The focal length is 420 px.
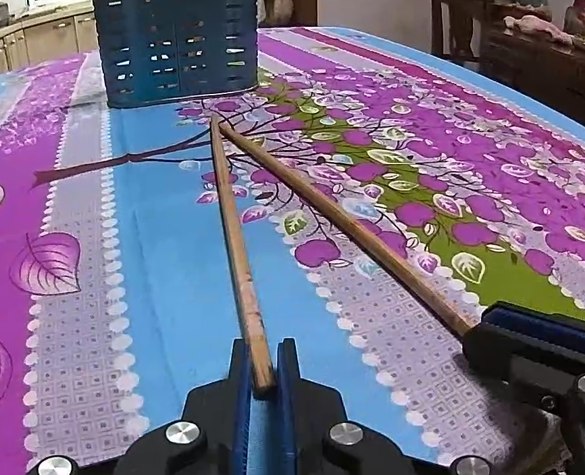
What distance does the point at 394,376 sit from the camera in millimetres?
129

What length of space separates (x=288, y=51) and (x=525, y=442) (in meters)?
0.552

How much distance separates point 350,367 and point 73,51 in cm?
321.5

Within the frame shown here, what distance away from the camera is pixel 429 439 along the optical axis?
4.32 inches

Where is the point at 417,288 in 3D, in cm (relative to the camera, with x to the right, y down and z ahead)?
(5.0, 2.0, 16.1)

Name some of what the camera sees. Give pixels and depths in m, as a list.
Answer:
- blue perforated utensil holder (181, 28): 0.317 m

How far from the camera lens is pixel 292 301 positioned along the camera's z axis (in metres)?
0.157

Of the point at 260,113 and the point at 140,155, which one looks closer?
the point at 140,155

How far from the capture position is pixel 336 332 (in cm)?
14.6

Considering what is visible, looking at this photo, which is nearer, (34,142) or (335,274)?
(335,274)

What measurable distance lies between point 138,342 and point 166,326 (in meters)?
0.012

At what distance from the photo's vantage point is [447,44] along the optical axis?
6.013 ft

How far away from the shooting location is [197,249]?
181 millimetres

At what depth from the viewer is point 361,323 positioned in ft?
0.487

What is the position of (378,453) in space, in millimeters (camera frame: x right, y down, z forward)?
(17, 42, 72)

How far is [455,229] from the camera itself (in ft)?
0.655

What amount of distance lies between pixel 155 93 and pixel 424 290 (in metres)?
0.296

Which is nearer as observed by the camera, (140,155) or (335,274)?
(335,274)
